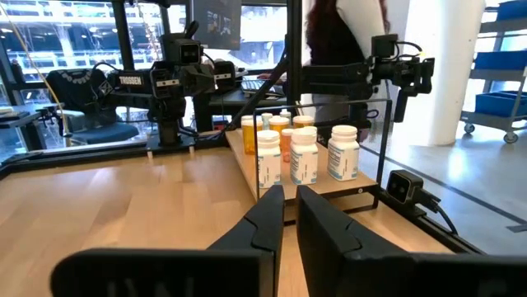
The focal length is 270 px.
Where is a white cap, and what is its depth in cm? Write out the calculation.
Position in the image: (305, 135)
Edges: (292, 136), (316, 136)
Size in the image = 316 − 292 = 24 px
Physical size ≈ 3.7 cm
Distance from the camera = focal length × physical size ÷ size in the image = 270 × 3.7 ÷ 24 = 41.6 cm
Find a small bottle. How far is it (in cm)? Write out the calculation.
Position in the image: (269, 157)
Edges: (258, 159), (280, 158)
Size in the image = √((280 − 258)² + (159 − 158)²) = 22 px
Physical size ≈ 3.5 cm
Distance from the camera = focal length × physical size ÷ size in the image = 270 × 3.5 ÷ 22 = 43.0 cm
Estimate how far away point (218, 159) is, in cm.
66.9
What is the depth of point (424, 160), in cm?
288.1
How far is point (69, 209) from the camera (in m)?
0.461
